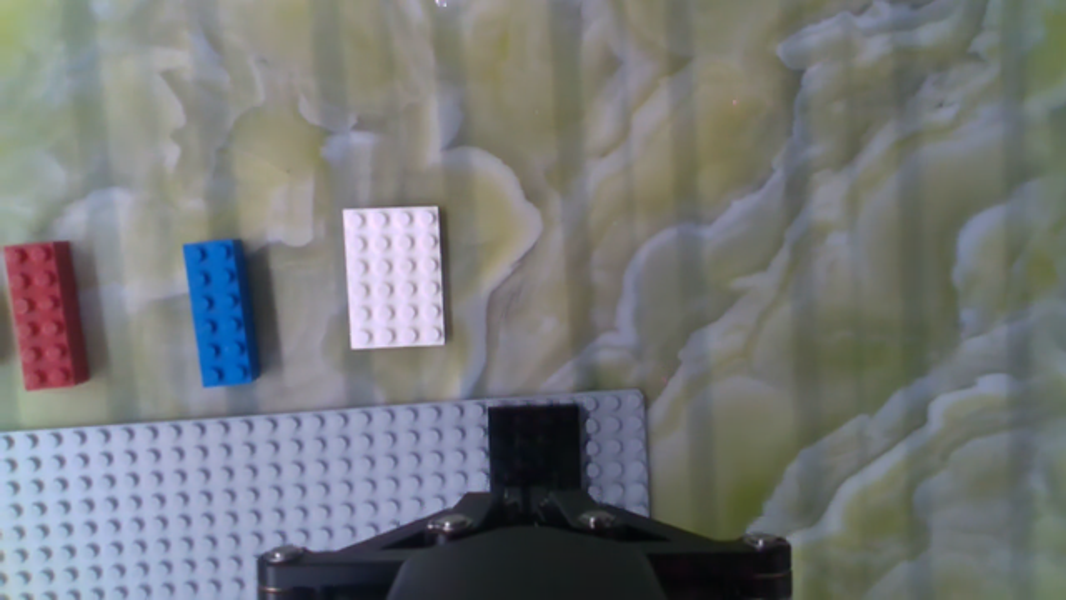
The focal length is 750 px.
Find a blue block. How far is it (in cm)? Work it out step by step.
Position in the image: (220, 312)
Edges: (212, 240), (233, 385)
Apparent size = √((233 - 212)² + (385 - 240)²) = 147 px
True size ≈ 4.8 cm
Distance = focal length · true size / apparent size = 750 · 4.8 / 147 = 24.5 cm
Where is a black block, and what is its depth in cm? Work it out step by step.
Position in the image: (533, 449)
Edges: (490, 449), (582, 445)
Apparent size = √((582 - 490)² + (449 - 445)²) = 92 px
True size ≈ 3.2 cm
Distance = focal length · true size / apparent size = 750 · 3.2 / 92 = 26.1 cm
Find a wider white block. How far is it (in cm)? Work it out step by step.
Position in the image: (395, 277)
Edges: (390, 208), (399, 347)
Apparent size = √((399 - 390)² + (347 - 208)²) = 139 px
True size ≈ 4.8 cm
Distance = focal length · true size / apparent size = 750 · 4.8 / 139 = 25.9 cm
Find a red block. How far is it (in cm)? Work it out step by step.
Position in the image: (40, 314)
Edges: (36, 242), (56, 387)
Apparent size = √((56 - 36)² + (387 - 242)²) = 146 px
True size ≈ 4.7 cm
Distance = focal length · true size / apparent size = 750 · 4.7 / 146 = 24.1 cm
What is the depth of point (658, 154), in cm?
26.3
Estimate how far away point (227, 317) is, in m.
0.248
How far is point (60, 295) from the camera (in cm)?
24.6
